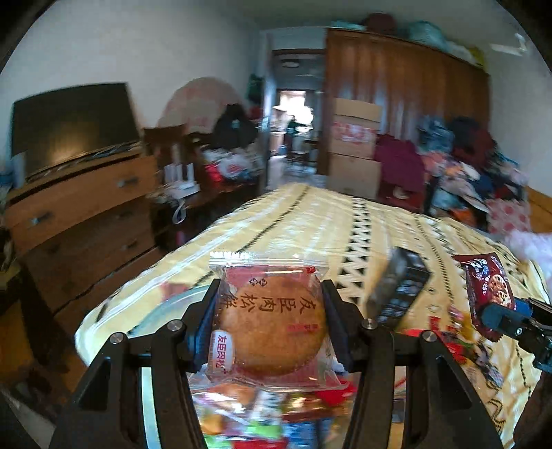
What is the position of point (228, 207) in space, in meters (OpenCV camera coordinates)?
(-0.384, -0.190, 1.703)

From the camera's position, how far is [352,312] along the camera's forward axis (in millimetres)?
87

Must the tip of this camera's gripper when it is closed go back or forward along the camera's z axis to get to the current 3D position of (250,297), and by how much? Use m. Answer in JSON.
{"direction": "back", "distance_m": 0.030}

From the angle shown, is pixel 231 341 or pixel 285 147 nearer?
pixel 231 341

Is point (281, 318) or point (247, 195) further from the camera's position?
point (247, 195)

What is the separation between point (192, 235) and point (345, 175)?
127.5 cm

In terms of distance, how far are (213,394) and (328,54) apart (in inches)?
100.43

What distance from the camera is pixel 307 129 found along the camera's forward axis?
15.682 ft

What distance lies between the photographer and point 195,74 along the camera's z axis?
1441 mm

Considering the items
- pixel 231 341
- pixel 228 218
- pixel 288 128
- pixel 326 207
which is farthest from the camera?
pixel 288 128

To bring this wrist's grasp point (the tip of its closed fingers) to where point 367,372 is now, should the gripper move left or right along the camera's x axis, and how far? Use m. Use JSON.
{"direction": "right", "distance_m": 0.030}

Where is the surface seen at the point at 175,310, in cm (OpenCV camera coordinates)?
(-15.5, 12.4, 28.6)

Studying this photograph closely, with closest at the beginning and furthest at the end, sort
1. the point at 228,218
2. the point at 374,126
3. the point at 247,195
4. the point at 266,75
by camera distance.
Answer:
1. the point at 228,218
2. the point at 374,126
3. the point at 247,195
4. the point at 266,75

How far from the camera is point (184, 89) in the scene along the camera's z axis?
1397 mm

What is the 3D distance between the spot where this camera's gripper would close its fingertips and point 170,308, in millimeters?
238

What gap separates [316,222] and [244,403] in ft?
2.60

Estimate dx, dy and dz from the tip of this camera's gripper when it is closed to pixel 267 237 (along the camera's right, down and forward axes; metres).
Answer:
(-0.026, -0.008, 0.616)

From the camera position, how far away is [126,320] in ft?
1.14

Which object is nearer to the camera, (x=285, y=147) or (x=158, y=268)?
(x=158, y=268)

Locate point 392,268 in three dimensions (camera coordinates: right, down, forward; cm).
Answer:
(26.5, 8.5, 42.1)

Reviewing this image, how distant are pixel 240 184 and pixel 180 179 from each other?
0.55 metres

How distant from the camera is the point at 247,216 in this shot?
86.8 cm

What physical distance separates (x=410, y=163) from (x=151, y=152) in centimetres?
197.1

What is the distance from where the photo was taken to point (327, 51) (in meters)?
1.59

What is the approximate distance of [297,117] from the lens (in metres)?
4.82

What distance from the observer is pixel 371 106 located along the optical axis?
55.95 inches

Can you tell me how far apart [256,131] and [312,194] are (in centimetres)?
120.3
